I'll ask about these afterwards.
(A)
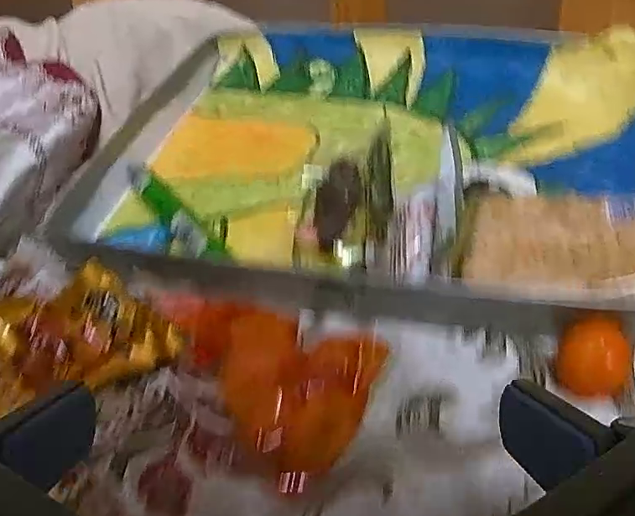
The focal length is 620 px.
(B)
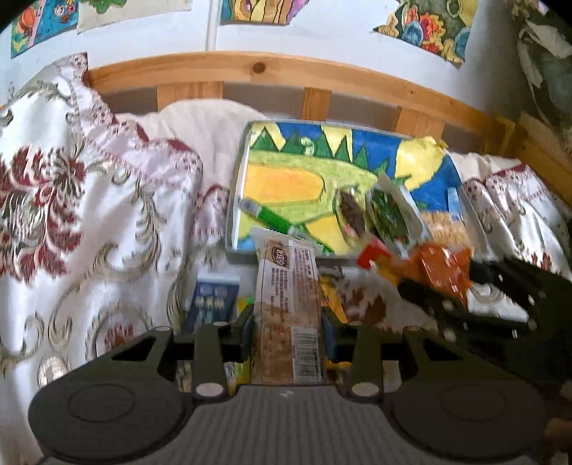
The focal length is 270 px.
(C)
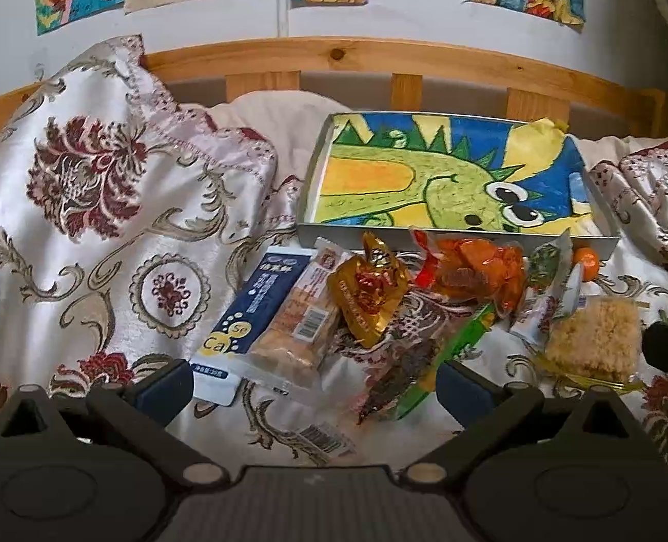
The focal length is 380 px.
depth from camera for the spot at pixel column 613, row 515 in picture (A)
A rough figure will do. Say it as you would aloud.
Seven centimetres.
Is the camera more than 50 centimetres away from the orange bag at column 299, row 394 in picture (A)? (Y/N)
N.
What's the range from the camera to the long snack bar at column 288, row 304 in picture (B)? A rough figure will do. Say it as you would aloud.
Fourteen centimetres.
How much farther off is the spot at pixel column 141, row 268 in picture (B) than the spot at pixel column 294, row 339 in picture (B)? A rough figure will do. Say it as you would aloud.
Ten centimetres.
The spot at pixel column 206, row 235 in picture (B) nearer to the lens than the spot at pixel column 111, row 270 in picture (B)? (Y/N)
N.
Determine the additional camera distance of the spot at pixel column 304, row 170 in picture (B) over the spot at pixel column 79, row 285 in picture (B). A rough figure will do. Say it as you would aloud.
Twenty-one centimetres.
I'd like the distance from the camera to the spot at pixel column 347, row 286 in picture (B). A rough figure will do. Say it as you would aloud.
Twenty-nine centimetres.
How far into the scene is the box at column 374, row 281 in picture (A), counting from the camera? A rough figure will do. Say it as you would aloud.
Twenty-eight centimetres.
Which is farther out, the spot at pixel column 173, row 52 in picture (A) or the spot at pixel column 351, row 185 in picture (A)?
The spot at pixel column 173, row 52 in picture (A).
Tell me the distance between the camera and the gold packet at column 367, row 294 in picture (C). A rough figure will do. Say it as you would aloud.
Thirty centimetres.
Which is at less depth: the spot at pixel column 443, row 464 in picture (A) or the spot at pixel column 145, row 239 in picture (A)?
The spot at pixel column 443, row 464 in picture (A).
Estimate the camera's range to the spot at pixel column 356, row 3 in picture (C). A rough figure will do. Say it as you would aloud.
Fifty-one centimetres.
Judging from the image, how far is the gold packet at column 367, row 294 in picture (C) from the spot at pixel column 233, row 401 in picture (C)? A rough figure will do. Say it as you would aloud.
Thirteen centimetres.
